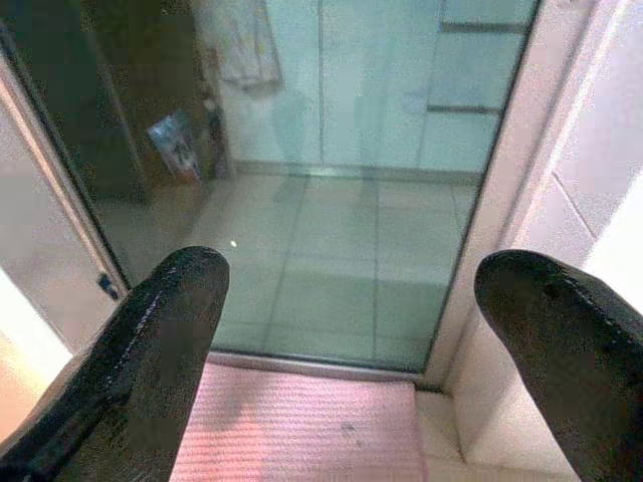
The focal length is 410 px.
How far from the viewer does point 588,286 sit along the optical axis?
2.82 inches

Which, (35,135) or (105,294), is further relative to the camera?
(105,294)

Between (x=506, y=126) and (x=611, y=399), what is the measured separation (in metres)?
0.417

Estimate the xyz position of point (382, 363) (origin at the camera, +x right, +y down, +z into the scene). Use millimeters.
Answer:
(122, 260, 828)

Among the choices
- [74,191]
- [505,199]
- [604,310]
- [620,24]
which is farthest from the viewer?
[74,191]

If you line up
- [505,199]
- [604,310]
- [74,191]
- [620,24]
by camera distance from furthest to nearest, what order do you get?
1. [74,191]
2. [505,199]
3. [620,24]
4. [604,310]

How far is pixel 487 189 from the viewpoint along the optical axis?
47.7 centimetres

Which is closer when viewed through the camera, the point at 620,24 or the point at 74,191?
the point at 620,24

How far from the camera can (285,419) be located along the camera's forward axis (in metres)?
0.795

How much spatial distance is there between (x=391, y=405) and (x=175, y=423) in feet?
2.629

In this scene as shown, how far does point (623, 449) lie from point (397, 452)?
770mm

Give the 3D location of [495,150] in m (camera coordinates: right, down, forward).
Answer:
(0.192, -0.095, 0.448)

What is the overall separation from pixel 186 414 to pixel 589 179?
0.412m

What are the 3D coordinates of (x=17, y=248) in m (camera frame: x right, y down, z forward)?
(-0.397, 0.016, 0.524)

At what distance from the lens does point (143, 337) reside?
6.2 cm

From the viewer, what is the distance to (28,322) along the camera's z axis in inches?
22.98

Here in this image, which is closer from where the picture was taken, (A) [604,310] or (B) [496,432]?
(A) [604,310]

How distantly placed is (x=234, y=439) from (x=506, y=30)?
0.783 metres

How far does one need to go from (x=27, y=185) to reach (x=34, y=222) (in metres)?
0.051

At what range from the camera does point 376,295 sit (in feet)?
2.502

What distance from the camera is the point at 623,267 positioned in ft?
1.175

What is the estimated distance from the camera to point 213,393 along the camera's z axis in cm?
84.5

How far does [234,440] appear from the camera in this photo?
2.533 ft
